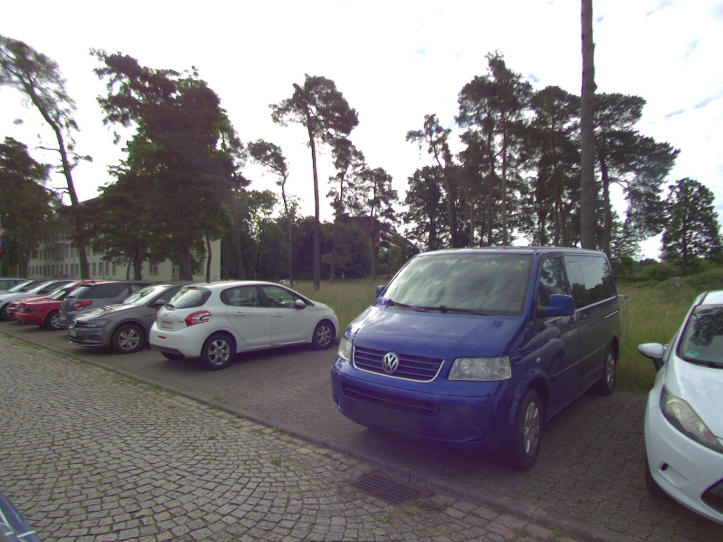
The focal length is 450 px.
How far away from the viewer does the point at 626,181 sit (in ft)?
138

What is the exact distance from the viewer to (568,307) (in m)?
3.99

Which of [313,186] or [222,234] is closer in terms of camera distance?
[313,186]

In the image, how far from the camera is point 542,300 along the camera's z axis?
16.4 feet

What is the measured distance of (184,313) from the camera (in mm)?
7511

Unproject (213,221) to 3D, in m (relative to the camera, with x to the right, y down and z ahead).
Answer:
(-12.52, -4.00, 37.62)

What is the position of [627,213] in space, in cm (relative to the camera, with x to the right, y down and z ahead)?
(2517, -532, 4356)

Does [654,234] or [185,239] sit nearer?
[185,239]

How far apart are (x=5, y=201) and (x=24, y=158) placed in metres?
17.0

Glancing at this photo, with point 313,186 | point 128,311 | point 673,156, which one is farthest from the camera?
point 673,156

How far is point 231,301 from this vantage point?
7.94 metres

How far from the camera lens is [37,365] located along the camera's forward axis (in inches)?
303

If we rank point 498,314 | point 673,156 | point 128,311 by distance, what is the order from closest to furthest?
point 498,314, point 128,311, point 673,156

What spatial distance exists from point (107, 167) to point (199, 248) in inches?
646

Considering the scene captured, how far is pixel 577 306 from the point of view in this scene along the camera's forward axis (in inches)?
189

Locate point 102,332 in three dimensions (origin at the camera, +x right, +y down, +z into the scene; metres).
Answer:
(-5.21, 1.20, 8.89)

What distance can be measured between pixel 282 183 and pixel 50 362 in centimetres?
4868

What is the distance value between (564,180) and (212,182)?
107ft

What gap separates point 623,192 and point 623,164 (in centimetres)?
258

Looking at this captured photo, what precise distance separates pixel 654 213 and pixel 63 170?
1982 inches

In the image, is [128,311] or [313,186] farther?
[313,186]

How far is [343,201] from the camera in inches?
2553

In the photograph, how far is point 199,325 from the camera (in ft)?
24.3
